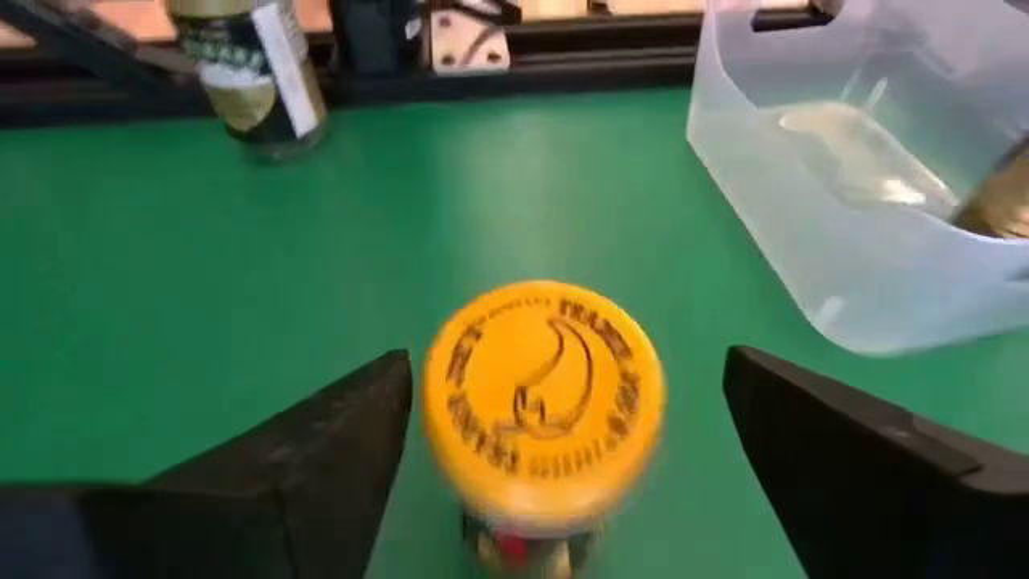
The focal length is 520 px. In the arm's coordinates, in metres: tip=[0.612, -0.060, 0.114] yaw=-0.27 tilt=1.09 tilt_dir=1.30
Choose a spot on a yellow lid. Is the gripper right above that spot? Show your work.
Yellow lid: pixel (544, 401)
Going straight down, the gripper lands at: (563, 374)
Offset right in the picture ≈ -0.004 m
Offset up in the picture ≈ -0.007 m
Picture right, in the arm's axes = (cos(yaw), sin(yaw)) = (cos(-0.27), sin(-0.27)) = (0.964, -0.267)
Picture up, in the arm's axes = (-sin(yaw), cos(yaw)) = (0.267, 0.964)
Move = offset right × picture right + offset up × picture up = -0.004 × (0.964, -0.267) + (-0.007) × (0.267, 0.964) = (-0.006, -0.006) m
Goal = tip + move = (0.612, -0.060) + (-0.006, -0.006) = (0.606, -0.066) m
Distance to move = √((-0.006)² + (-0.006)²) = 0.008 m
Lined up (within 0.02 m)? 0.008 < 0.02, so yes
